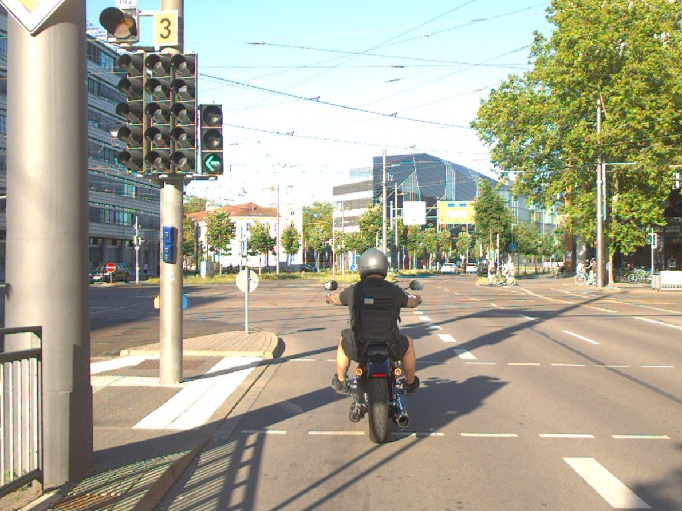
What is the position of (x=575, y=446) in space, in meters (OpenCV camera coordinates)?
(1.98, 1.54, 7.74)

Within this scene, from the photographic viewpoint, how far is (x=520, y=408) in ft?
31.5

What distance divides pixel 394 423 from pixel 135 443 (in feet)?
6.76

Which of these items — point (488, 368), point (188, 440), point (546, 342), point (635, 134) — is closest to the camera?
point (188, 440)

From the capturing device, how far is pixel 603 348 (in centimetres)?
1634

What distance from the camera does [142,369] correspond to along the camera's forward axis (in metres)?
12.6

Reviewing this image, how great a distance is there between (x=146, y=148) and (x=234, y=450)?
4483 mm

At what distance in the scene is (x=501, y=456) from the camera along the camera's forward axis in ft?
23.8

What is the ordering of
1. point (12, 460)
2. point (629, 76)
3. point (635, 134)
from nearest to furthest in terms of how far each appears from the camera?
point (12, 460), point (635, 134), point (629, 76)

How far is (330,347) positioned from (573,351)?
13.8ft

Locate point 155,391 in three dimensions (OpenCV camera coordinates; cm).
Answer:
(-206, 144, 1040)

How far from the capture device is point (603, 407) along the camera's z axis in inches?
382

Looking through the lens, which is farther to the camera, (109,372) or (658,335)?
(658,335)

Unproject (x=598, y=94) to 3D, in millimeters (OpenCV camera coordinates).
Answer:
(16737, -9969, 59376)

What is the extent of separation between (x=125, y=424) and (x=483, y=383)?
491cm

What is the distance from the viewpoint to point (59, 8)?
587 cm

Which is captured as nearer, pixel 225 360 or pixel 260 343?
pixel 225 360

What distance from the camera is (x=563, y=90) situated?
58.5 metres

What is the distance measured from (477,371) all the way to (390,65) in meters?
12.4

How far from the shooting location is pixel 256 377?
11870 millimetres

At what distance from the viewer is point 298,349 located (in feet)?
50.9

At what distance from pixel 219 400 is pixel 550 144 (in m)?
51.2

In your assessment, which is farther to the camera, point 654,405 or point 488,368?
point 488,368
